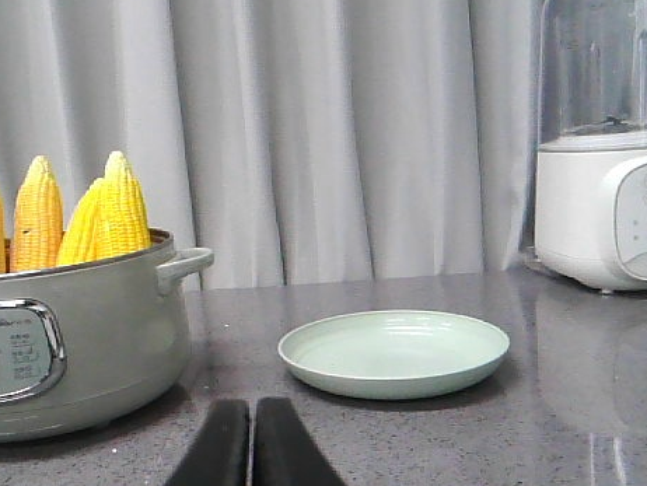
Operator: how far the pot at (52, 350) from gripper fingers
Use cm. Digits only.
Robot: 39.7
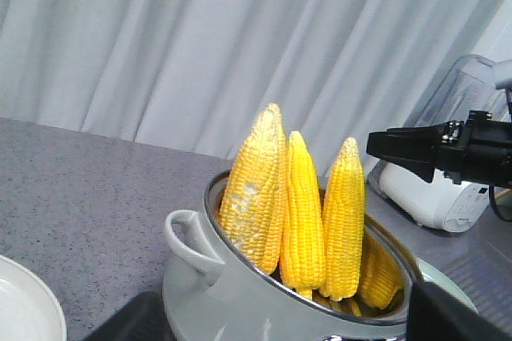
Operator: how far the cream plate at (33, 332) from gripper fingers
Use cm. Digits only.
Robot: 32.2
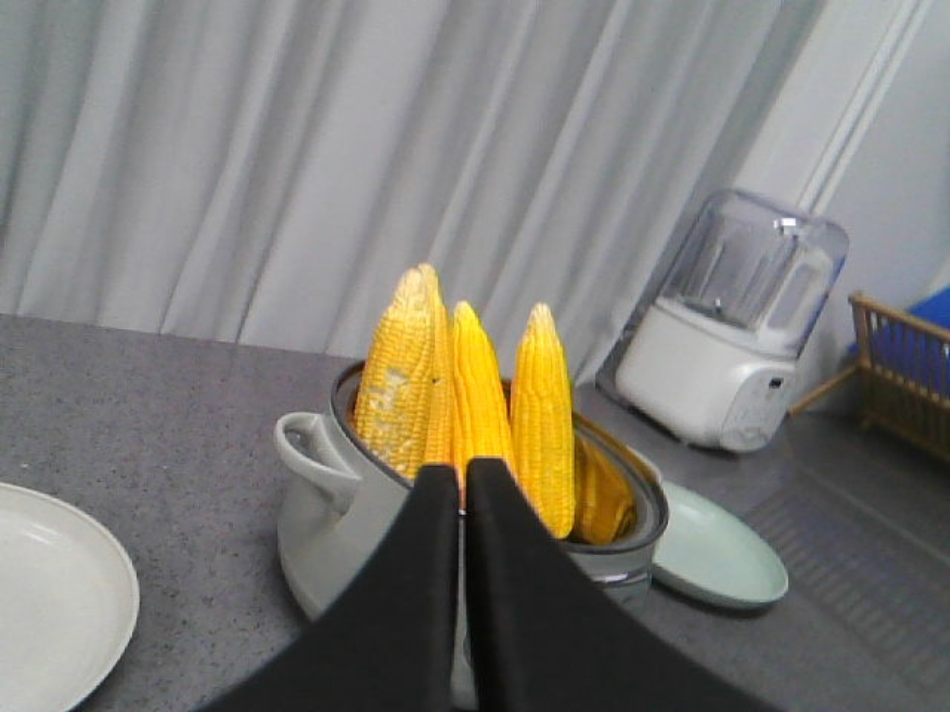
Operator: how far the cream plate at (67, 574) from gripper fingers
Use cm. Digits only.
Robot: 38.7
